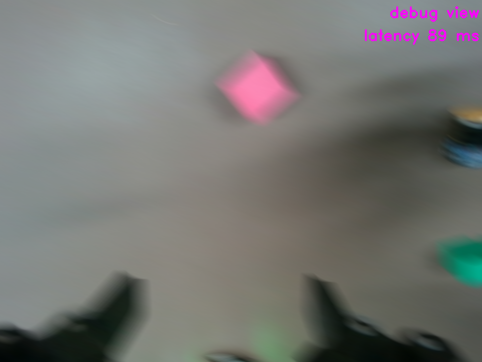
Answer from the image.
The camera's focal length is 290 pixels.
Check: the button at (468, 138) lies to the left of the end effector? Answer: Nope.
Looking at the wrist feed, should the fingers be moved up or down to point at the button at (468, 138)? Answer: up
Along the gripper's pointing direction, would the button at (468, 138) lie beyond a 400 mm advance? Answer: Nope.
